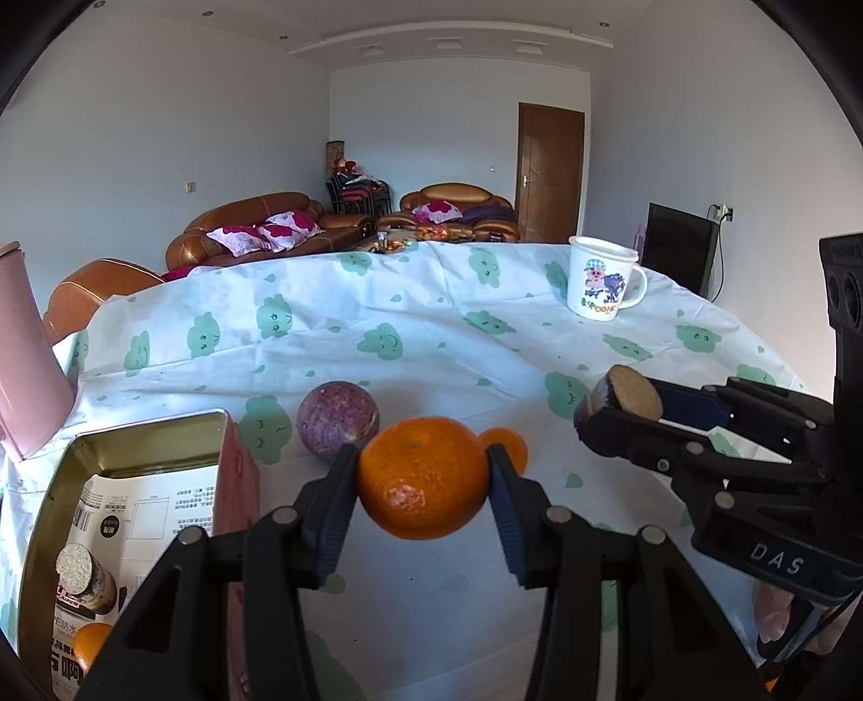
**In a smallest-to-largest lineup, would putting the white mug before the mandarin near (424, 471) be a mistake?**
Yes.

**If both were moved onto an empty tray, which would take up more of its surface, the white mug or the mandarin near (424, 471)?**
The white mug.

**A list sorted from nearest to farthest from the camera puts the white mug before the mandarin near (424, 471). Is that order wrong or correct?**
Wrong.

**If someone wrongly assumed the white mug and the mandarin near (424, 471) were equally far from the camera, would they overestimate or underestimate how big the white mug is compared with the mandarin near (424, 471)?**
Underestimate.

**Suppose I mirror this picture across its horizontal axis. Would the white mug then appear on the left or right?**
Right.

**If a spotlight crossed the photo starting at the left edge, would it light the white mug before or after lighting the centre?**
After.

